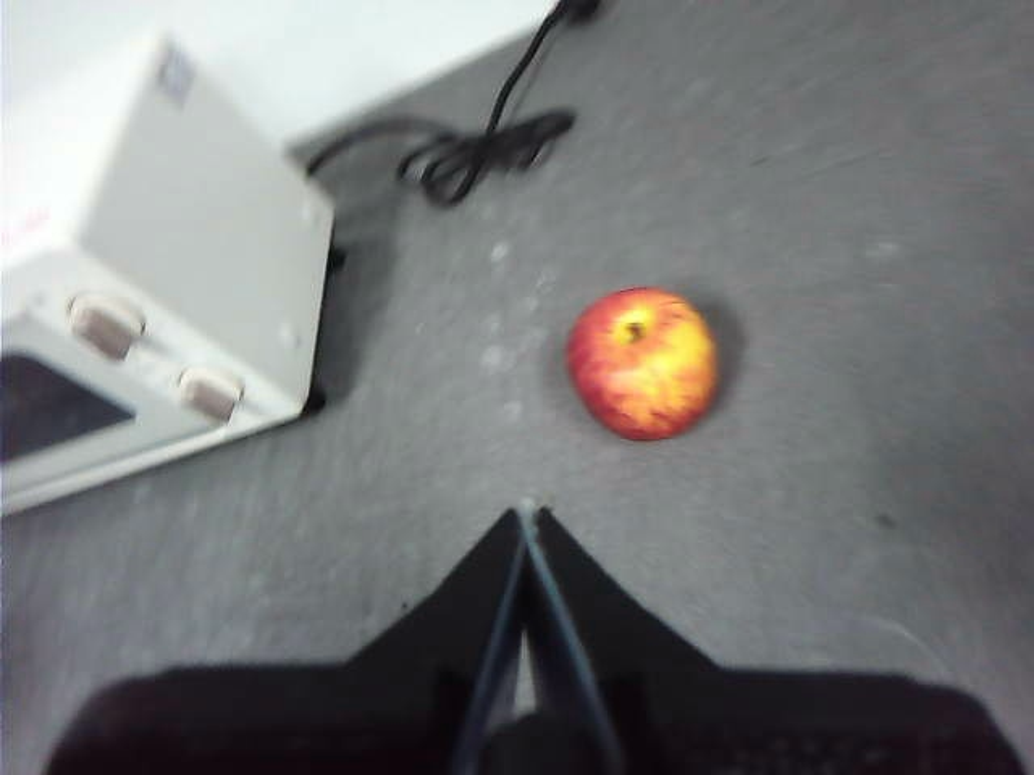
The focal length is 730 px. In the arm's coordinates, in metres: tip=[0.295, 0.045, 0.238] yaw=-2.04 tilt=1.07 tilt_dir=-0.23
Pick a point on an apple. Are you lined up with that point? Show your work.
Apple: at (642, 360)
Spot straight below the gripper: (740, 758)
Offset right in the picture ≈ -0.009 m
Offset up in the picture ≈ 0.163 m
Picture right, in the arm's axes = (cos(yaw), sin(yaw)) = (cos(-2.04), sin(-2.04)) = (-0.452, -0.892)
Picture up, in the arm's axes = (-sin(yaw), cos(yaw)) = (0.892, -0.452)
Move = offset right · picture right + offset up · picture up = -0.009 · (-0.452, -0.892) + 0.163 · (0.892, -0.452) = (0.149, -0.066) m
Goal = tip + move = (0.295, 0.045) + (0.149, -0.066) = (0.444, -0.021) m
Distance to move = √(0.149² + (-0.066)²) = 0.163 m
Lined up (within 0.02 m)? 0.163 ≥ 0.02, so no
